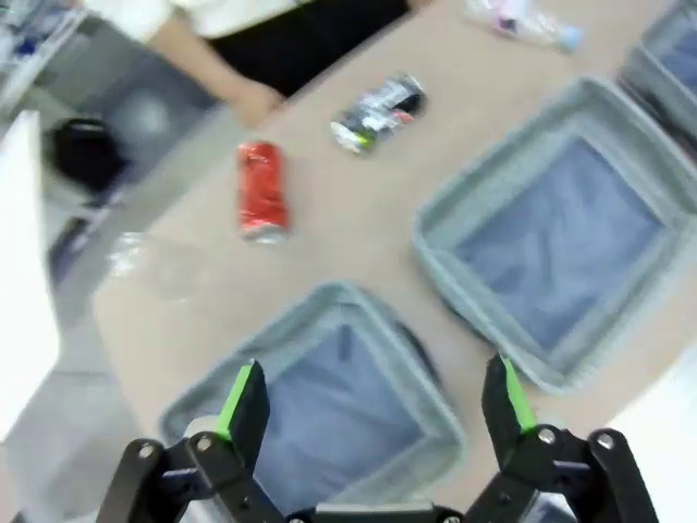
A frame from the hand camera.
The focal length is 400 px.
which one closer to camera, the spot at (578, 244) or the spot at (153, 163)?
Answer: The spot at (578, 244)
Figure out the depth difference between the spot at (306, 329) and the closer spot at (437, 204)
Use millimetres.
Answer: Approximately 78 mm
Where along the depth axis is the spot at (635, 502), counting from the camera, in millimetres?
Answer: Approximately 61 mm
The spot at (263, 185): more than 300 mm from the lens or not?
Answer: Yes
